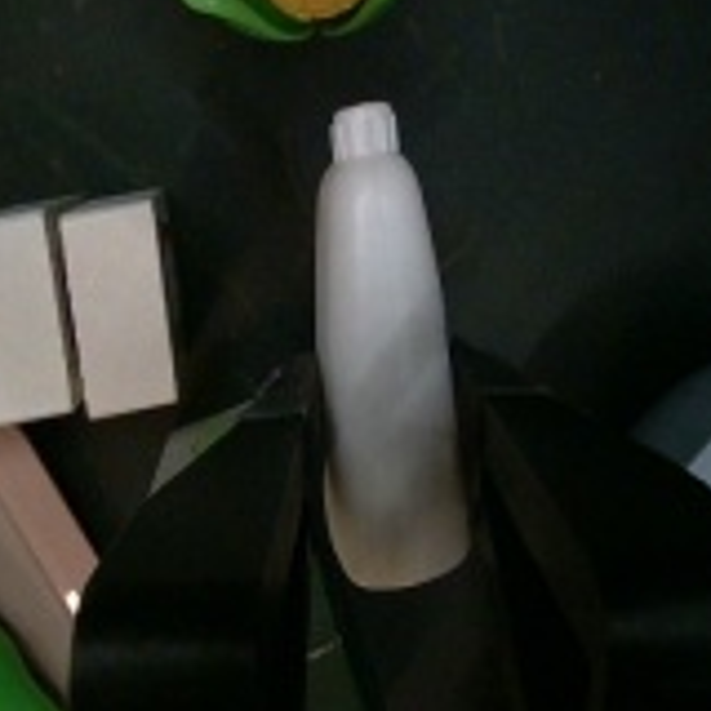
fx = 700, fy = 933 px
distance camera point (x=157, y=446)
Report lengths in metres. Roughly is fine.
~0.21 metres
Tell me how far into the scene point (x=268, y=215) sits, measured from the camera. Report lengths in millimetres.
~203 millimetres
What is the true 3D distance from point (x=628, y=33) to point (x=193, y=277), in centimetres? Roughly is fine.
~14 centimetres
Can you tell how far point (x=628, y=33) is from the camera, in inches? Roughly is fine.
~8 inches
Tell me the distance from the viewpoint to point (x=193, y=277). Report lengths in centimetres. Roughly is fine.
~20 centimetres
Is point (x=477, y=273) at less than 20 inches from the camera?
Yes
